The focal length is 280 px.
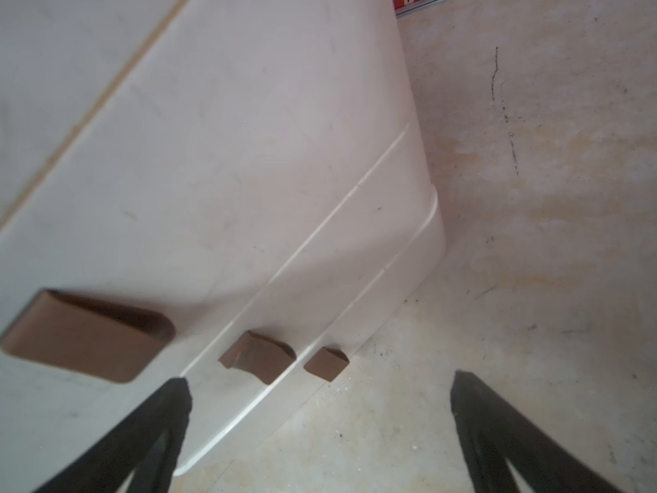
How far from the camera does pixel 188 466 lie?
18.5 cm

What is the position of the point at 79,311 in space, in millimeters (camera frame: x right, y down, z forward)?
(-68, 17, 73)

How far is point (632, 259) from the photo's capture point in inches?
7.57

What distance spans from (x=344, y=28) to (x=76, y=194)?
77 millimetres

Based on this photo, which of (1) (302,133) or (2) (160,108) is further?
(1) (302,133)

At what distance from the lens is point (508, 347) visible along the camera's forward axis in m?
0.203

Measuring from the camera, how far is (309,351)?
0.188 metres

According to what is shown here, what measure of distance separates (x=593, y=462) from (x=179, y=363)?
9.25 inches

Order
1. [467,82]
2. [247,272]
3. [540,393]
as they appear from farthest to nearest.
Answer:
1. [467,82]
2. [540,393]
3. [247,272]

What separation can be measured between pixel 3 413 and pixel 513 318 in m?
0.269

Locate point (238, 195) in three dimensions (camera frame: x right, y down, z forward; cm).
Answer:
(-2.8, -1.5, 8.3)

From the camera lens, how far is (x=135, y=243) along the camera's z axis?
75mm

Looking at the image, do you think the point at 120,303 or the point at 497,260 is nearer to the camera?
the point at 120,303

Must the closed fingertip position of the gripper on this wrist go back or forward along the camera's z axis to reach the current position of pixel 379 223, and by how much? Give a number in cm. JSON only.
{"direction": "forward", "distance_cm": 4.7}

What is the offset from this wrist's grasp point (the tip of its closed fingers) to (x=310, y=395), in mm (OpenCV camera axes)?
(-13, 72, 147)

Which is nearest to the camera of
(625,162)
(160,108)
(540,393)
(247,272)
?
(160,108)

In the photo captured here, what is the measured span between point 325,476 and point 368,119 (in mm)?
246

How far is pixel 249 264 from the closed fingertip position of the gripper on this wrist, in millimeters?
52

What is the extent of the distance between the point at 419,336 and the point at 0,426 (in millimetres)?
230

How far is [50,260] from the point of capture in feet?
0.214

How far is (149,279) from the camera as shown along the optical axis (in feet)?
0.278

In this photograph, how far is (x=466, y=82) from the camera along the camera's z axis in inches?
11.67

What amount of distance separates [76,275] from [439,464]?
23.2 centimetres

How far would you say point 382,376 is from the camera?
229 mm

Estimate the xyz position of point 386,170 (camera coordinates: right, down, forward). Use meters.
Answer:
(0.025, -0.030, 0.120)

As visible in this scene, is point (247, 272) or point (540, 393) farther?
point (540, 393)

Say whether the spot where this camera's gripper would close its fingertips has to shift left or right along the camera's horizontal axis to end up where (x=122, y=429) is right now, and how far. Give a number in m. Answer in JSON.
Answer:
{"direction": "left", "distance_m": 0.048}
